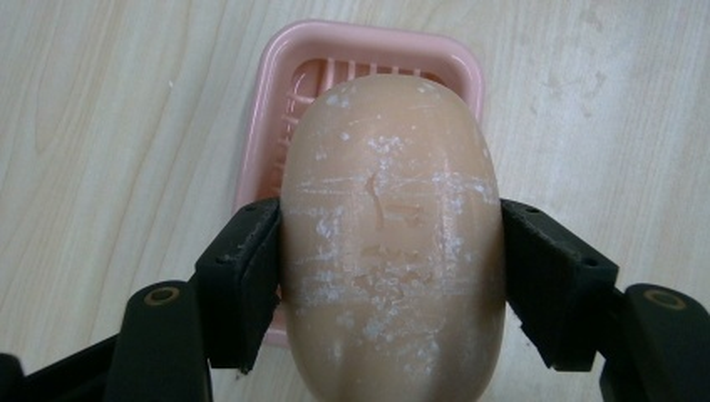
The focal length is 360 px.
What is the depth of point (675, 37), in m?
0.161
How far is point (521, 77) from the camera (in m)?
0.164
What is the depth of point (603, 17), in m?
0.163
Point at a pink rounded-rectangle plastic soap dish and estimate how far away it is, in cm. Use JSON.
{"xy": [322, 54], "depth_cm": 14.7}
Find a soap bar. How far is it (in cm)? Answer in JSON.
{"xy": [392, 280], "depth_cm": 7.5}
